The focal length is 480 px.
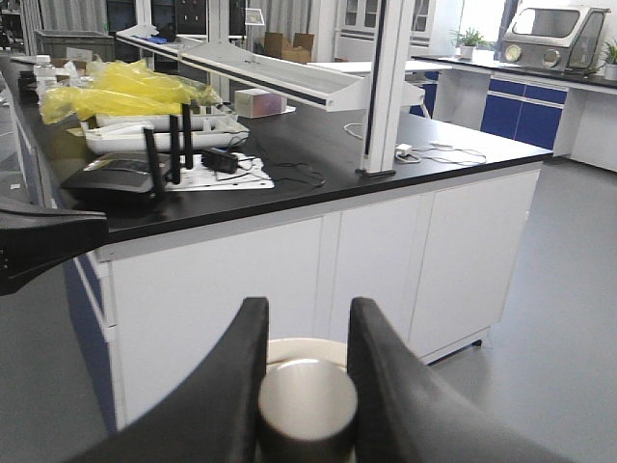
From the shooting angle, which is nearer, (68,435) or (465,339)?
(68,435)

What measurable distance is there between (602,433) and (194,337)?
1.337m

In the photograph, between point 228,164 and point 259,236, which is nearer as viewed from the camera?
point 259,236

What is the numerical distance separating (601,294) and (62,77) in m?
2.594

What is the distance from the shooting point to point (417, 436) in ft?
0.221

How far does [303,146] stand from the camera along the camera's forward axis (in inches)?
60.02

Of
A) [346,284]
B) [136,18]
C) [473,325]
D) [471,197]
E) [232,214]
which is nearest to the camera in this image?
[232,214]

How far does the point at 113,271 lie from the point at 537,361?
1612 mm

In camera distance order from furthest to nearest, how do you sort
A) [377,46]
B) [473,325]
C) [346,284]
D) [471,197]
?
[473,325] > [471,197] > [346,284] > [377,46]

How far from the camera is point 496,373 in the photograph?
1755 mm

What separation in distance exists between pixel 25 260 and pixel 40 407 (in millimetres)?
1425

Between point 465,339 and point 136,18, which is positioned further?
point 136,18

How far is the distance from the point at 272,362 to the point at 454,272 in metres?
1.574

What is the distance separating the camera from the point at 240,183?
3.812 feet

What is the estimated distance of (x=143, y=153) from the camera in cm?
117.0

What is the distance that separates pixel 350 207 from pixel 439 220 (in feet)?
1.199

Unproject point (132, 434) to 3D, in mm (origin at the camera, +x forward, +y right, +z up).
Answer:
(67, -25, -30)

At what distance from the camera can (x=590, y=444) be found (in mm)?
1487

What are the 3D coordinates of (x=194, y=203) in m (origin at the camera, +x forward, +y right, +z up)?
(1.038, -0.252, 0.027)

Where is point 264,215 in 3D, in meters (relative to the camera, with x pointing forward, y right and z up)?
(1.080, -0.102, 0.000)

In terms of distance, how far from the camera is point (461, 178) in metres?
1.425

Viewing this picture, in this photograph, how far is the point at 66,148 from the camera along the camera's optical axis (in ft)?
4.408

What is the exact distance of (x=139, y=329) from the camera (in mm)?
1013
